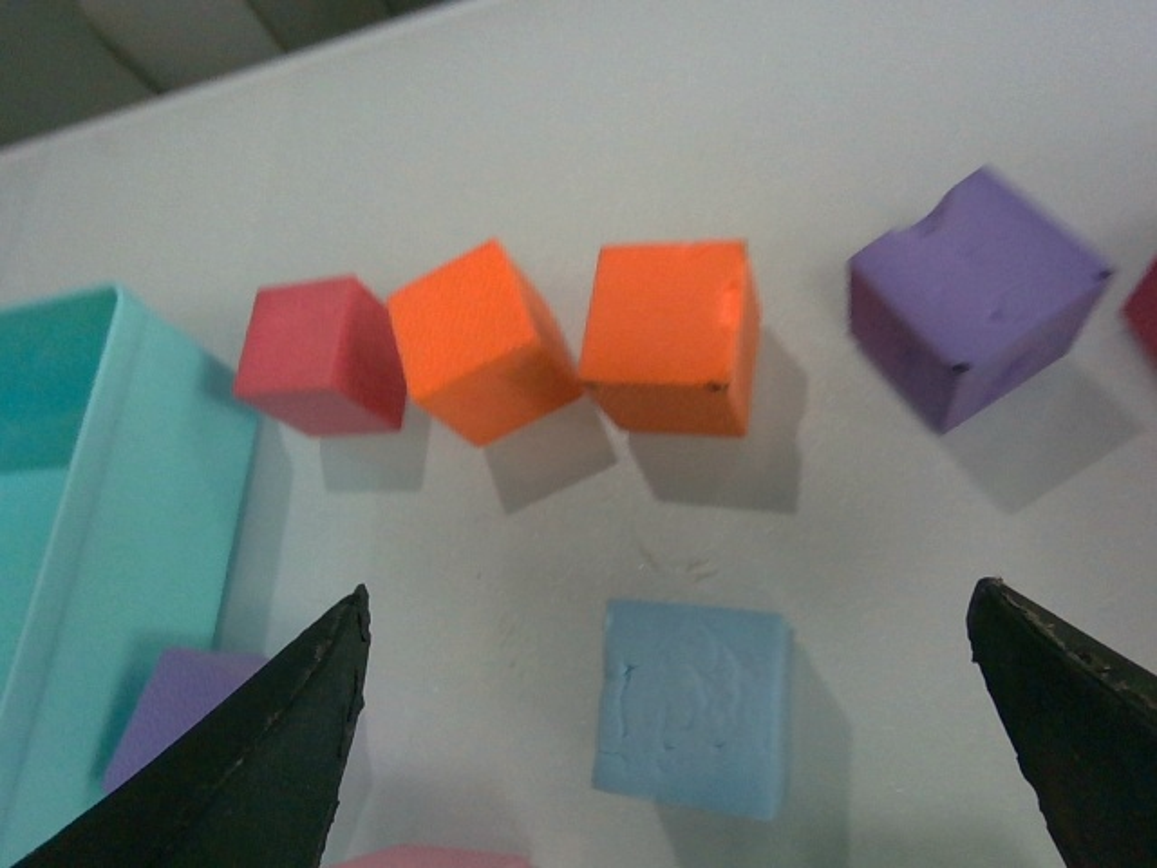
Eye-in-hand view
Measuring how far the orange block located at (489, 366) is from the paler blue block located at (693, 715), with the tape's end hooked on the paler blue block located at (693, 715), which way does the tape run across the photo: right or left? left
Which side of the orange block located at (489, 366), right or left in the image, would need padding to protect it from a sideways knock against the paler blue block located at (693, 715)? right
